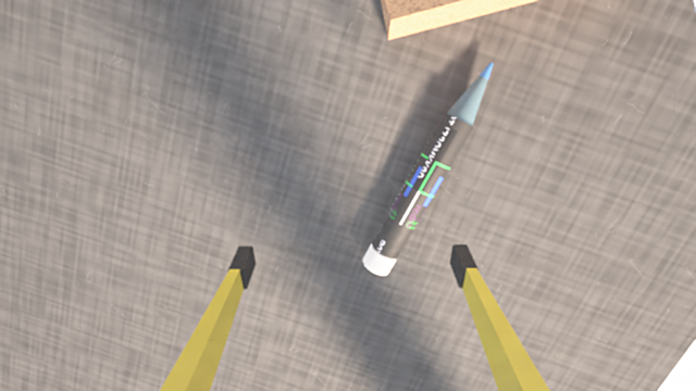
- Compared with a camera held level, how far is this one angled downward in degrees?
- 74°
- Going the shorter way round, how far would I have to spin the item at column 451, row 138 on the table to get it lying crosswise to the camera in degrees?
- 64°
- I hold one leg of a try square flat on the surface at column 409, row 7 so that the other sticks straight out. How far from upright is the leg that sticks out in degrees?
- 52°
